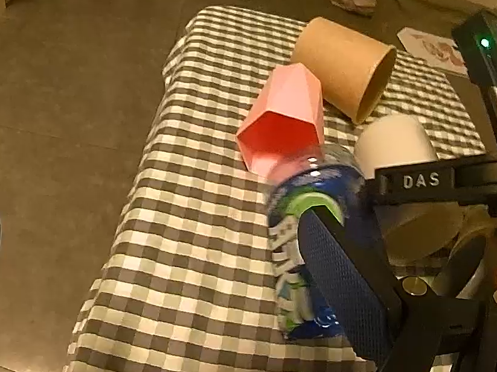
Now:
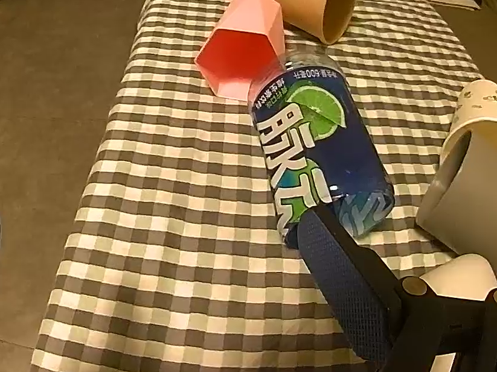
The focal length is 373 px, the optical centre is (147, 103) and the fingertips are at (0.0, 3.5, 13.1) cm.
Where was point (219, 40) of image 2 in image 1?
[265, 120]
